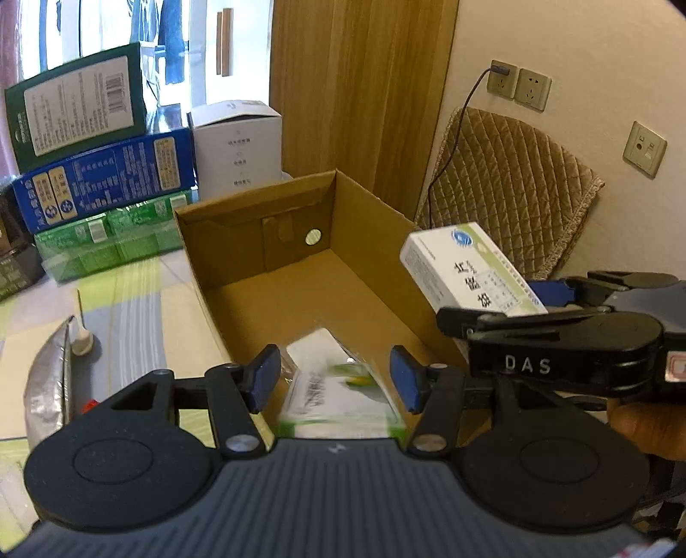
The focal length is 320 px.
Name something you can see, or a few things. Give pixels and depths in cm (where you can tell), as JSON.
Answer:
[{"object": "small spoon", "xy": [81, 339], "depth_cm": 30.0}, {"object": "silver pouch", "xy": [47, 381]}, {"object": "open cardboard box", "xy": [257, 206], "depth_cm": 36.1}, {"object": "white packet", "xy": [315, 344], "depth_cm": 31.2}]

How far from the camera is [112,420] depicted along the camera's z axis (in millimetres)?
56

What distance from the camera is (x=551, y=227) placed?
55.5 centimetres

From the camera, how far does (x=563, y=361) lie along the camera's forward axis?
0.299 ft

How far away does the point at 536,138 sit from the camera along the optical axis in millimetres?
546

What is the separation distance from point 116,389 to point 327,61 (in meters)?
0.679

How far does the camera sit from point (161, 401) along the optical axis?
71mm

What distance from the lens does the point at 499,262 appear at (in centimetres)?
21.4

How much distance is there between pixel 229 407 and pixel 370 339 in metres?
0.304

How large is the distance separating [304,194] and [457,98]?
0.632 meters

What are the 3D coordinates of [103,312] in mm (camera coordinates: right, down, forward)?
(-317, 52, 348)

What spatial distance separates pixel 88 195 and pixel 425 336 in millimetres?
475

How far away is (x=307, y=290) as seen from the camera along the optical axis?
1.371ft

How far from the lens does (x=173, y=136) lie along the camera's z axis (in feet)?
1.142

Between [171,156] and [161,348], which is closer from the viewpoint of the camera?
[161,348]

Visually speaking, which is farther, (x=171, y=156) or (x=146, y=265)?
(x=146, y=265)

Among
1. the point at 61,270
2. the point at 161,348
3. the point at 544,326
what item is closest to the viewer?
the point at 544,326

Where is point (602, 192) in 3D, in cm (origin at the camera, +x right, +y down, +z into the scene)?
(55.4, -17.0, 48.3)
